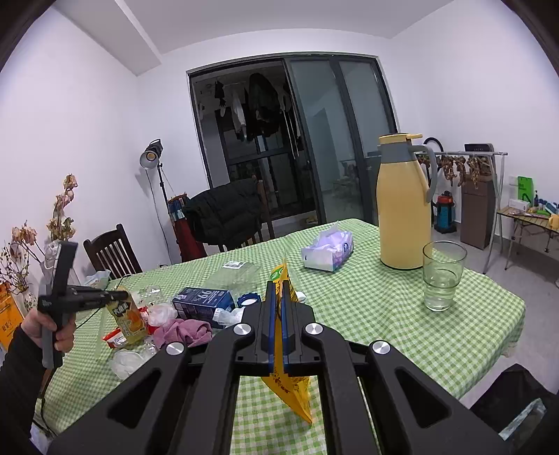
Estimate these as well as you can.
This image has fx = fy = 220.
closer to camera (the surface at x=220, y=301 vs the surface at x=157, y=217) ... The surface at x=220, y=301
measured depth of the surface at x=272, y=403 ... 8.7 inches
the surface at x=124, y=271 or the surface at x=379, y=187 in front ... The surface at x=379, y=187
